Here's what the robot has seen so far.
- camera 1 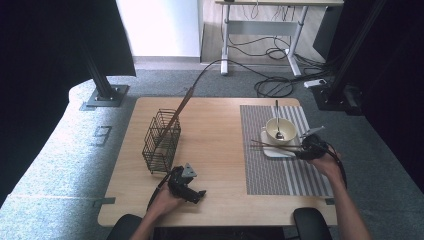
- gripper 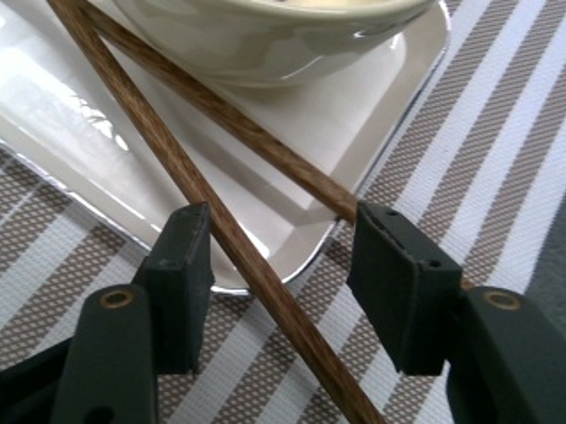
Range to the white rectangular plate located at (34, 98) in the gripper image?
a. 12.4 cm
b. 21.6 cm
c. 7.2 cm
a. 12.4 cm
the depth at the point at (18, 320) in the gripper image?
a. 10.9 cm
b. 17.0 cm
a. 10.9 cm
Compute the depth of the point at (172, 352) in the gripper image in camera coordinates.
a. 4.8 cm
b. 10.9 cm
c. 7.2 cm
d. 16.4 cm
c. 7.2 cm
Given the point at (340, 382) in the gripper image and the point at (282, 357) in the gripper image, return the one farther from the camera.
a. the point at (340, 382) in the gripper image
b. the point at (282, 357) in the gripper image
b. the point at (282, 357) in the gripper image
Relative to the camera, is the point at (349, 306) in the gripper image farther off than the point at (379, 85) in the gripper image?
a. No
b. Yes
a. No
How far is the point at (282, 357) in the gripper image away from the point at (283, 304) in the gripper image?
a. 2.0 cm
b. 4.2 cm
b. 4.2 cm
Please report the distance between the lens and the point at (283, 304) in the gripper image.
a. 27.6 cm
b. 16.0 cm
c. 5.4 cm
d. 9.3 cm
d. 9.3 cm
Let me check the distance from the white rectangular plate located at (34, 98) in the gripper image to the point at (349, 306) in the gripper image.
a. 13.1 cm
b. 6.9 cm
a. 13.1 cm
